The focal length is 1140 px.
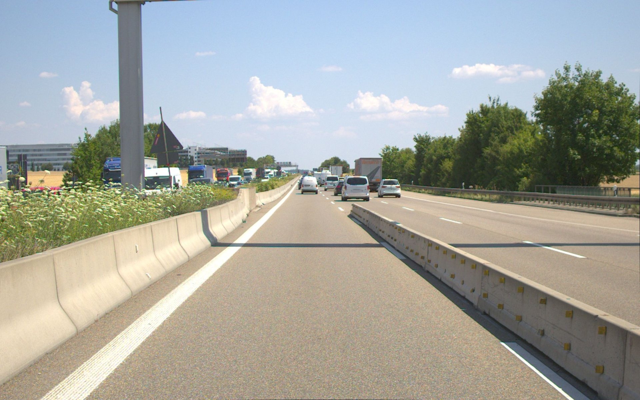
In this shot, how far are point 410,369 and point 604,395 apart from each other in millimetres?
1788

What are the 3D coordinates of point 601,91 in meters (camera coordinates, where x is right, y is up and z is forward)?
(18.46, 6.78, 74.46)

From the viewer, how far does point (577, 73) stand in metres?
74.9

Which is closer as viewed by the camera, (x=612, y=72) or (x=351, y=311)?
(x=351, y=311)

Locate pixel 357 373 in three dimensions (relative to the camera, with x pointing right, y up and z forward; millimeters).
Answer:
(318, -1398, 9074)

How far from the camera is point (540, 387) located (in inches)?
338

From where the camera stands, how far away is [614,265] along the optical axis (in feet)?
68.1

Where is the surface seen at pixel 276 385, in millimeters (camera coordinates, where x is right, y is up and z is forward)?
(-308, -1400, 8498)

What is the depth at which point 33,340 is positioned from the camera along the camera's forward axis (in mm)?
9346

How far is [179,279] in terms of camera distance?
17.3m

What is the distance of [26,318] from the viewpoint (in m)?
9.46

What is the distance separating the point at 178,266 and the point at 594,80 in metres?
59.7

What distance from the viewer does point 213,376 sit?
351 inches

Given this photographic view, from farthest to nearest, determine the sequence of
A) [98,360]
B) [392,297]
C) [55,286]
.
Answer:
[392,297] → [55,286] → [98,360]

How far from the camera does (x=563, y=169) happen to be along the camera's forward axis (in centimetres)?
7933

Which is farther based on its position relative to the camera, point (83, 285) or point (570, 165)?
point (570, 165)

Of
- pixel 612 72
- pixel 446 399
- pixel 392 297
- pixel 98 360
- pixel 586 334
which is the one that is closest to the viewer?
pixel 446 399

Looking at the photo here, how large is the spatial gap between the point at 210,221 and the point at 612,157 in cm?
5290

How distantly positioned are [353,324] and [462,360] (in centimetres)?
257

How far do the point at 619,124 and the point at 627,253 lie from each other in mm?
51995

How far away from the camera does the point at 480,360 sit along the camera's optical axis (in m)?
9.74

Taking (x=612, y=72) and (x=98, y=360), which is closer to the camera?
(x=98, y=360)

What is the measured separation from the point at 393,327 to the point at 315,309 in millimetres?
1835
